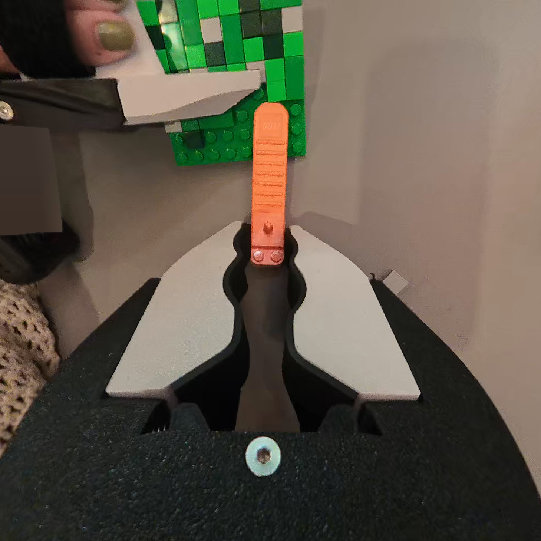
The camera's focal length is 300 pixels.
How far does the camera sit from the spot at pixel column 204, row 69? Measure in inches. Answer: around 4.6 in
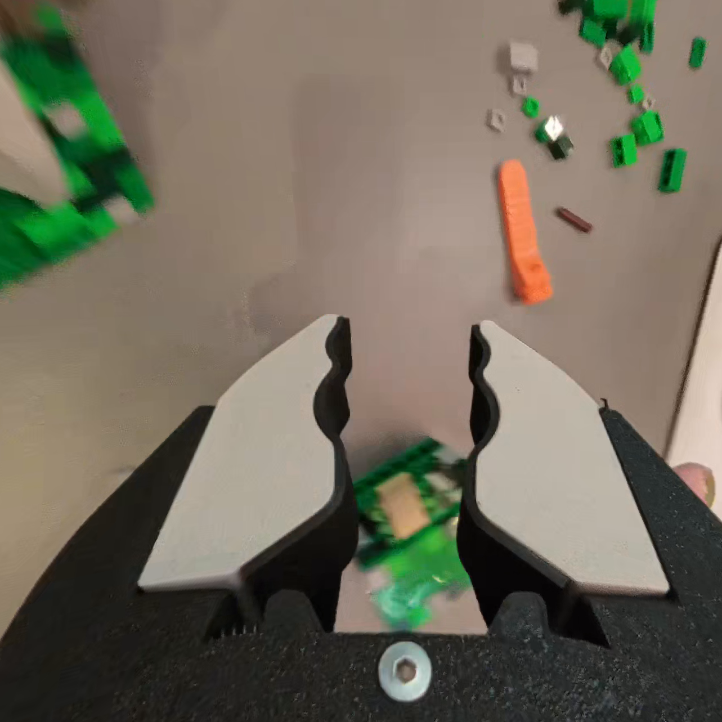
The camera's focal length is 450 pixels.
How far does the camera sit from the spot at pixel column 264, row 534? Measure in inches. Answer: around 2.7 in
